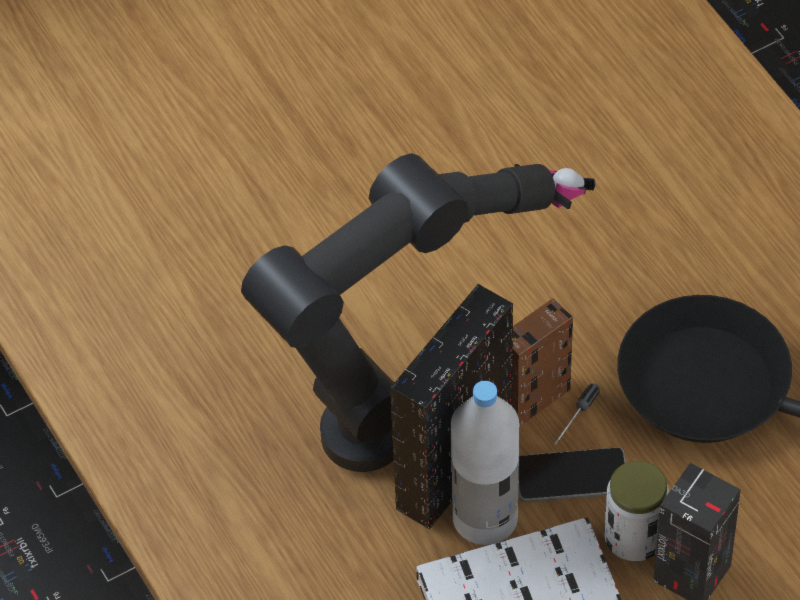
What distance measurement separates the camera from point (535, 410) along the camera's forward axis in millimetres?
4303

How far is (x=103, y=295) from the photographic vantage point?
444.5cm

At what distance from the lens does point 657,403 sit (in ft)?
14.15

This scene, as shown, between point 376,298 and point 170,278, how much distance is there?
29.6 centimetres

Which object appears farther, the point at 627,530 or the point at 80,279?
the point at 80,279

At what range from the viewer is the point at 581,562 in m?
4.14

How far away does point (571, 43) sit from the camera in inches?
184.55

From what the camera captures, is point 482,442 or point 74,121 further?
point 74,121

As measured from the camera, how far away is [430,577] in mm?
4130

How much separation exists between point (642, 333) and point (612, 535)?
0.34 metres

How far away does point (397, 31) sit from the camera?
4.71 m

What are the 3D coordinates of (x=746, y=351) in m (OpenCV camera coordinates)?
(0.482, 0.072, 4.360)

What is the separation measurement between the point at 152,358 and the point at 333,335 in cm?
47.7

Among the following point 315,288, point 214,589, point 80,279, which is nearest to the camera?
point 315,288

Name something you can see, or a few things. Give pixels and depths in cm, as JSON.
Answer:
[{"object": "box", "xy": [696, 534], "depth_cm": 399.8}, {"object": "pan", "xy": [705, 368], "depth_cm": 434.6}]

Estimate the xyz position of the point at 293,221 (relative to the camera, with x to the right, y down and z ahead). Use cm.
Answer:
(-15.3, -11.3, 451.1)

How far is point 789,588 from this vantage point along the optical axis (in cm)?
414.9

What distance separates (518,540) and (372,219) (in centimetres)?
50.1
